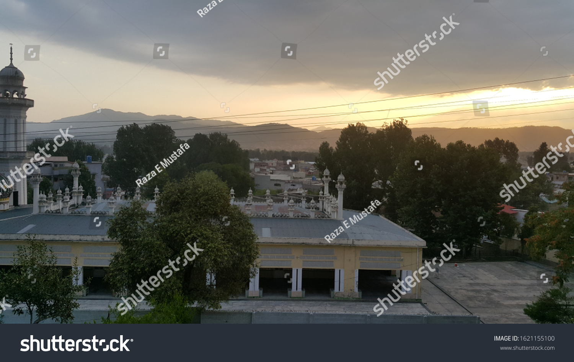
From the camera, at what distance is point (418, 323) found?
59.2 feet

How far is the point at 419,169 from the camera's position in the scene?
37.2 metres

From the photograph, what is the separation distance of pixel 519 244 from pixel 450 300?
1653cm

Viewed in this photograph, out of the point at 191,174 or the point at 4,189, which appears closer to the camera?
the point at 191,174

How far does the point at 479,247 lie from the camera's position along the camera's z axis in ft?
130

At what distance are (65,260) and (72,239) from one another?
3.85 ft

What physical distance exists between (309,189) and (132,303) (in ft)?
204

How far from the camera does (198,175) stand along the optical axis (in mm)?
19391

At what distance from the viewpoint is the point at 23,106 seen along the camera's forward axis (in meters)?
40.0

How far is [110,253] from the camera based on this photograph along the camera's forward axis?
2327 centimetres

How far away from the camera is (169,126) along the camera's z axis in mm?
76625

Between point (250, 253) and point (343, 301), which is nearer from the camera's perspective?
point (250, 253)

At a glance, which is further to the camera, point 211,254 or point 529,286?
point 529,286

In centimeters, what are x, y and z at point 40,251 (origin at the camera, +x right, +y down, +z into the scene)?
(-772, 221, 1448)

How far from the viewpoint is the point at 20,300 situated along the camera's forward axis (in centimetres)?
1383

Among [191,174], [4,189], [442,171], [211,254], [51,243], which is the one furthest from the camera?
[442,171]

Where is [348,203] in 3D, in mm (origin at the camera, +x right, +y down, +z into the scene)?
(6806, 2517, 51500)

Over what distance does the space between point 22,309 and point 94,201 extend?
607 inches

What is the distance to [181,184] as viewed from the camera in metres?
17.4

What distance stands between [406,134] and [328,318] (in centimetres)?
3888

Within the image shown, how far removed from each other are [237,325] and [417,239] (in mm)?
12167

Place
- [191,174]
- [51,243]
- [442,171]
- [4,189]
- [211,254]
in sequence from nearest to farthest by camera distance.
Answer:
[211,254] < [191,174] < [51,243] < [4,189] < [442,171]

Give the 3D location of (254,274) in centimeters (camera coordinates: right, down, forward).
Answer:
(-133, 381, 1878)
